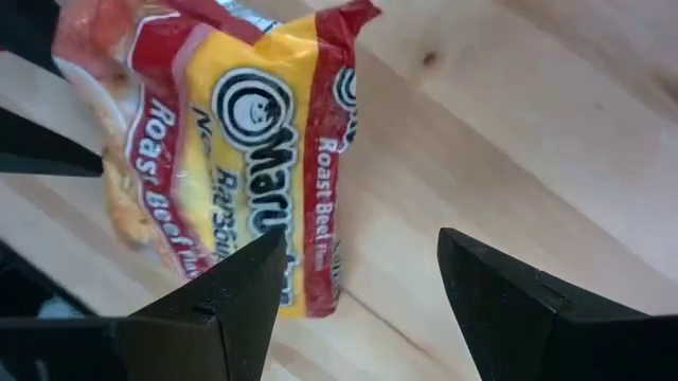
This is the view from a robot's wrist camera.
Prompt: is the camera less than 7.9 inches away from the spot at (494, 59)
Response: yes

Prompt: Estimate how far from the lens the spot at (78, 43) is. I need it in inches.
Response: 3.9

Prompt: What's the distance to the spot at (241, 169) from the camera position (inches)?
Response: 4.0

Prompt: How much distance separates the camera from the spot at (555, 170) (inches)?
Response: 4.3

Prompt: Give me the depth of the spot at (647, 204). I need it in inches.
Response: 4.1

